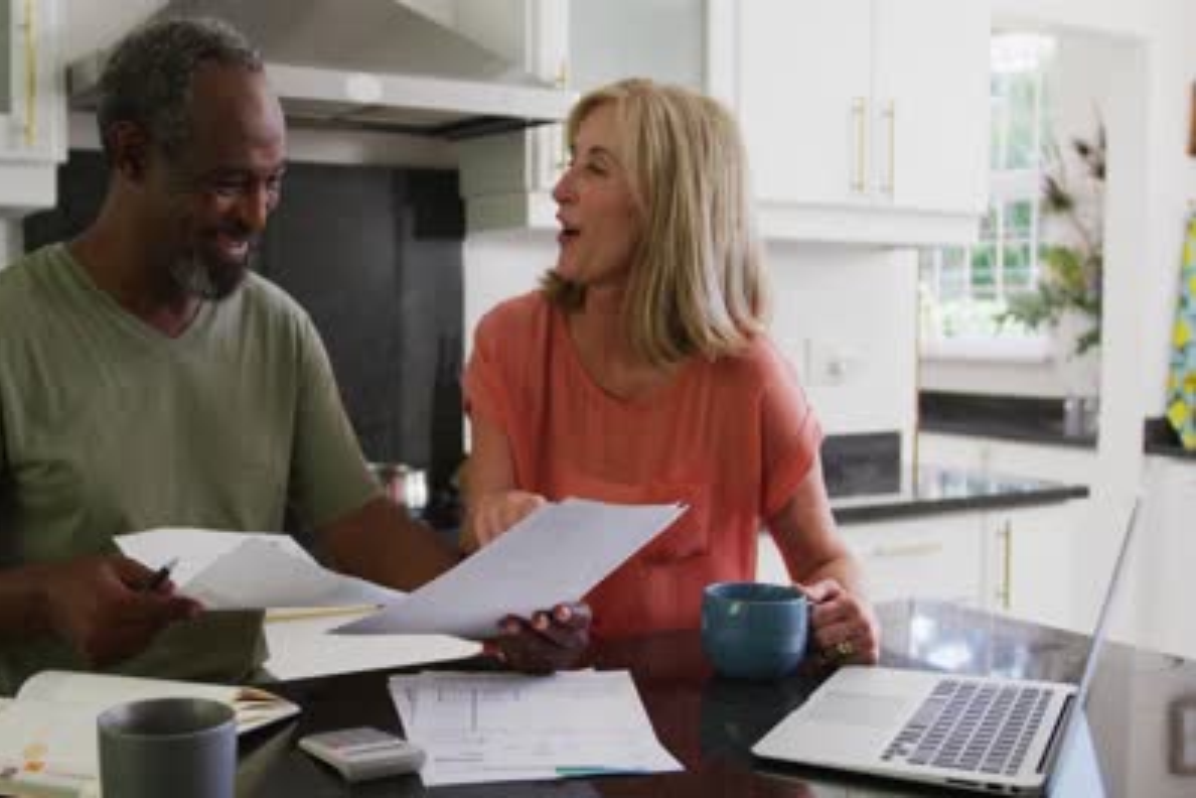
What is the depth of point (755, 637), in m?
1.285
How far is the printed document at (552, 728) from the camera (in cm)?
114.3
